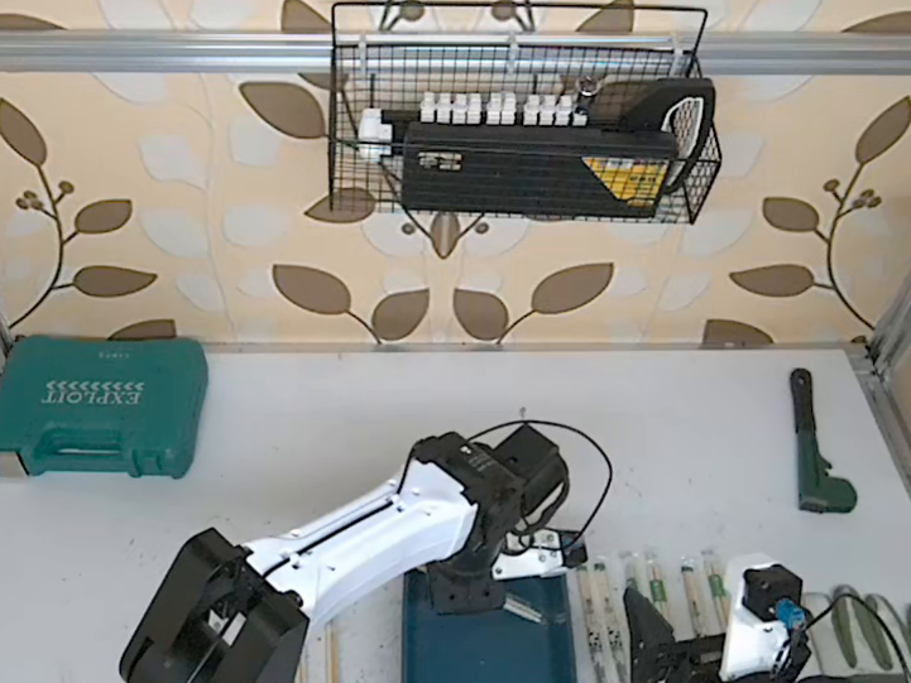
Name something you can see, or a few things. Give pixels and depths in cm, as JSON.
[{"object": "green plastic tool case", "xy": [130, 407], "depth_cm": 111.0}, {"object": "black power supply box", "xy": [450, 169], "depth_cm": 85.0}]
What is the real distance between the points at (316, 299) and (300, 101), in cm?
27.9
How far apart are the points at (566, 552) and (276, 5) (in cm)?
59.9
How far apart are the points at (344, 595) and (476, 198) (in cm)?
45.1
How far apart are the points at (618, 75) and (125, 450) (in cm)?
66.5
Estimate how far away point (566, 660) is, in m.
0.89
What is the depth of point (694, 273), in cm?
117.7
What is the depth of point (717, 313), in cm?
122.3
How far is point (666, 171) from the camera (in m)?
0.85
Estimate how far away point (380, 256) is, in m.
1.15
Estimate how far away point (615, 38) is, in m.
0.93
